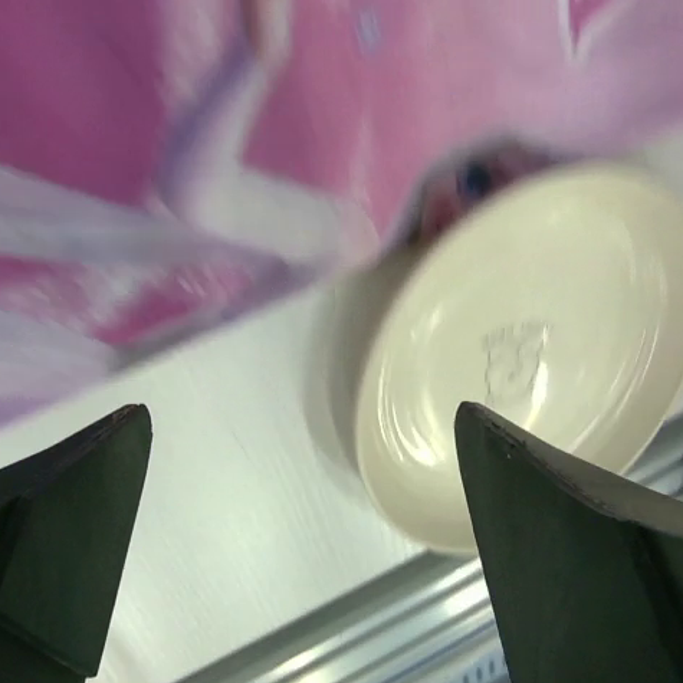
**Question:** Is the plate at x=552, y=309 leftward or rightward of the gripper? Return JSON.
**Answer:** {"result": "right"}

**Question:** From the fingertips, how far forward (along the gripper axis) is the plate? Answer in millimetres. Return JSON.
**Answer:** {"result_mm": 117}

